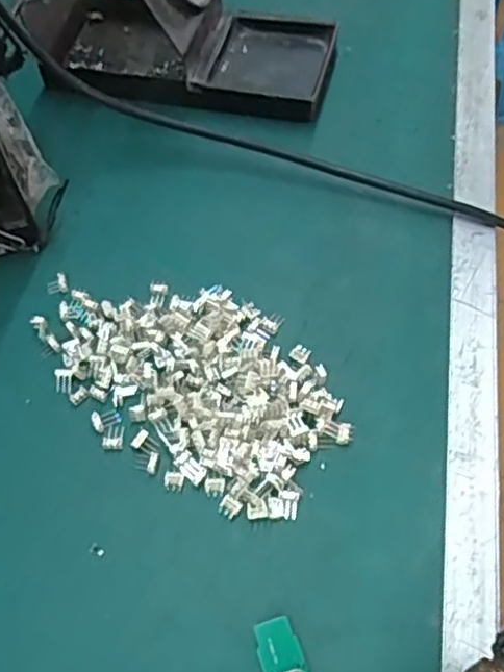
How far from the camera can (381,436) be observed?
0.892 ft

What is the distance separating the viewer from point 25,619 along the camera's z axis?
244 millimetres

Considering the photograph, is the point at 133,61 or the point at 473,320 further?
the point at 133,61

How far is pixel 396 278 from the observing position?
0.314 metres

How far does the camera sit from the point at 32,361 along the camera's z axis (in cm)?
29.8

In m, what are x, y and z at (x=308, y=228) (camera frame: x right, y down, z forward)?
(0.027, -0.052, 0.335)

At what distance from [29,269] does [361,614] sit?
0.214 m

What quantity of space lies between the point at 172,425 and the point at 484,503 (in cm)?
12.3

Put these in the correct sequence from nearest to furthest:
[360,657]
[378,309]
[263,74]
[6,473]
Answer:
[360,657] → [6,473] → [378,309] → [263,74]

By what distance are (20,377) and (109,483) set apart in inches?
2.60

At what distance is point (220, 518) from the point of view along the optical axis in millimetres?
259

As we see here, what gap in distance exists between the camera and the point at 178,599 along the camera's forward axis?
0.245 m

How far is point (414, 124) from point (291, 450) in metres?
0.199

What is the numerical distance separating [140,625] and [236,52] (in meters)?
0.313

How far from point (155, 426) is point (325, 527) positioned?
7.8 centimetres

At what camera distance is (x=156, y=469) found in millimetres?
268

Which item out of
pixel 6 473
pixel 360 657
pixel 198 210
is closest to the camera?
pixel 360 657

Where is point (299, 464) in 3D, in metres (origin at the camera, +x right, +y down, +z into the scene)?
(0.018, 0.050, 0.267)

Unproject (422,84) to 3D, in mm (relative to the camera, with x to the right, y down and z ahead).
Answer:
(95, -140, 388)

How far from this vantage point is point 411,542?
0.249 meters

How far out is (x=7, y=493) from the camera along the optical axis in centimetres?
26.8

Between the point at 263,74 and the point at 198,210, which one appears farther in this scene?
the point at 263,74
